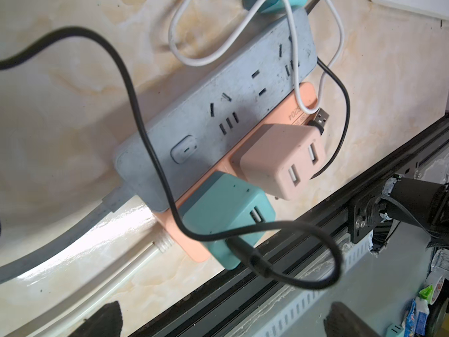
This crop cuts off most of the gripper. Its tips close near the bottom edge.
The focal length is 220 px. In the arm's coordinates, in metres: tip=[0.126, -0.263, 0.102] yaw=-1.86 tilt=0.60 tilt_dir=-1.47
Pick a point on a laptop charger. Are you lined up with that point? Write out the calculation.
Laptop charger: pixel (220, 210)
Going straight down, the gripper lands at: (158, 242)
Gap right in the image ≈ 0.019 m
Gap up in the image ≈ 0.036 m
Image right, in the arm's axes = (cos(yaw), sin(yaw)) = (cos(-1.86), sin(-1.86)) = (-0.285, -0.958)
Image up, in the arm's axes = (-sin(yaw), cos(yaw)) = (0.958, -0.285)
Move = gap right * image right + gap up * image up = 0.019 * (-0.285, -0.958) + 0.036 * (0.958, -0.285) = (0.029, -0.028) m
New position = tip + move = (0.126, -0.263) + (0.029, -0.028) = (0.155, -0.291) m
Distance to move = sqrt(0.029^2 + (-0.028)^2) = 0.040 m
Lined up (within 0.02 m)? 0.040 >= 0.02, so no
